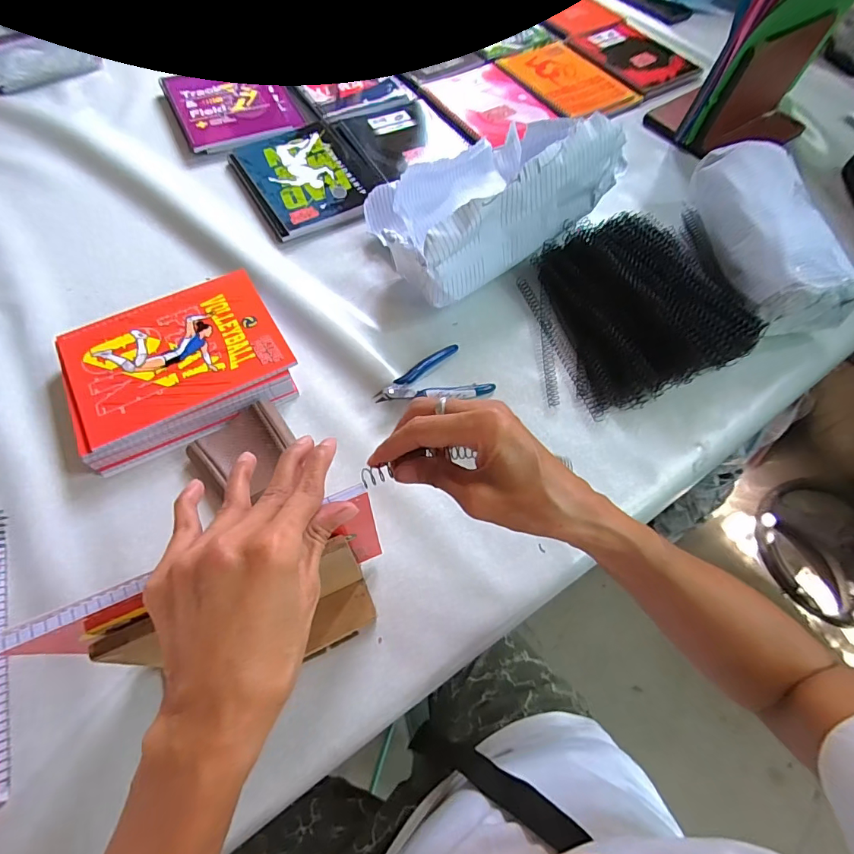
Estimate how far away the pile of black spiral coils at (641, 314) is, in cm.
51.1
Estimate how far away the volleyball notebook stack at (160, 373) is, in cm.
46.3
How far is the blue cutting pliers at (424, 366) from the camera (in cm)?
47.0
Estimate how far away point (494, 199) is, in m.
0.456
